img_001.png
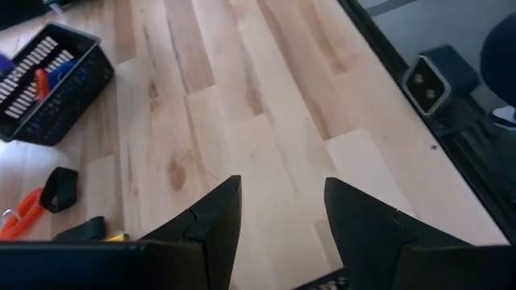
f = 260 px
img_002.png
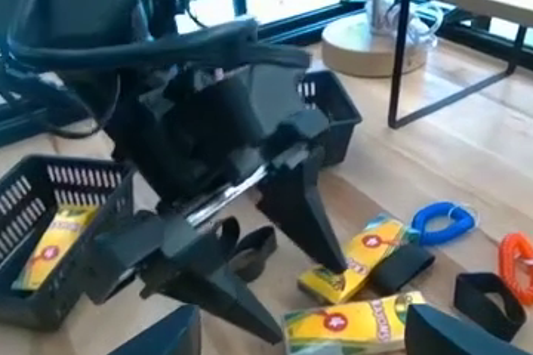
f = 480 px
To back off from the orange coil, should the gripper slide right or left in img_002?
left
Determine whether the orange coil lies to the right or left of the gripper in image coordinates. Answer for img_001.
left
